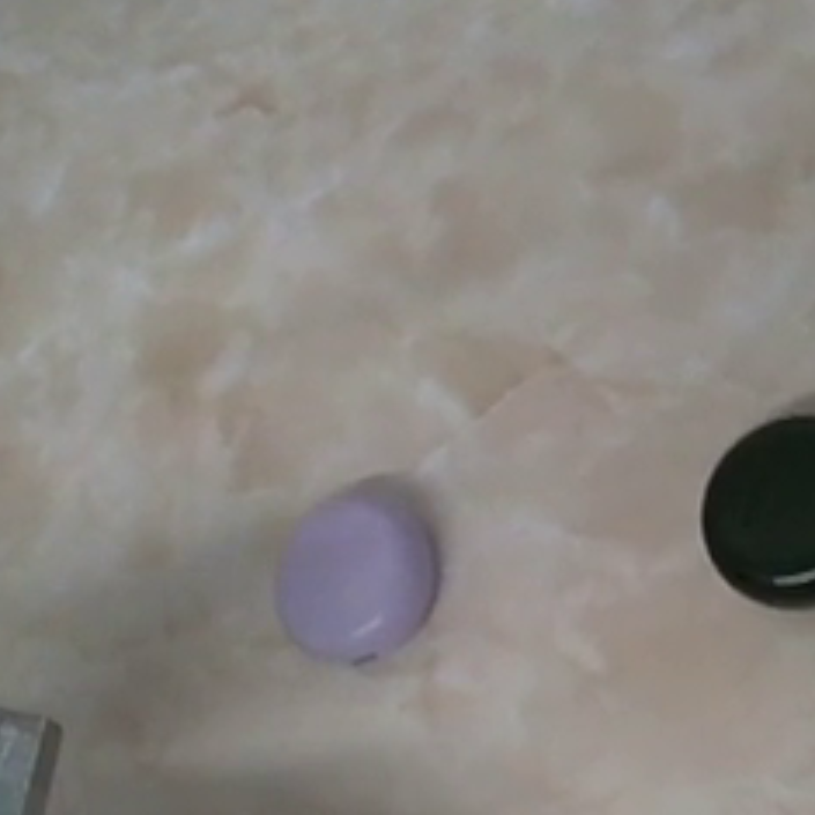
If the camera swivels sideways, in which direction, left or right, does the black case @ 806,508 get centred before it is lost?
right

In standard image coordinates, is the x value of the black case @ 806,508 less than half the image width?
no

